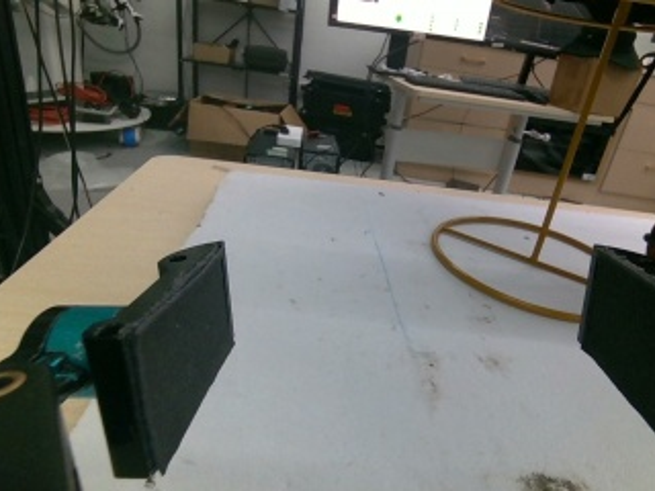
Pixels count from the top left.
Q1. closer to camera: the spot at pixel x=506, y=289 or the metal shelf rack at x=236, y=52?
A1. the spot at pixel x=506, y=289

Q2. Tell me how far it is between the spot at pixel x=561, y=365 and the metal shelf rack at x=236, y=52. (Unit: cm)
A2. 315.7 centimetres

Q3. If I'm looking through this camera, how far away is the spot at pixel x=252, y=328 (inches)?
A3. 9.3 inches

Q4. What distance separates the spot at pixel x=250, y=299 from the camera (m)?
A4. 0.261 metres

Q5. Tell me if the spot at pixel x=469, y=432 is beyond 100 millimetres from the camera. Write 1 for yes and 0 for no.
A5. 1

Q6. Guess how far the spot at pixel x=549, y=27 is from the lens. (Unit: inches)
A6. 69.8 inches

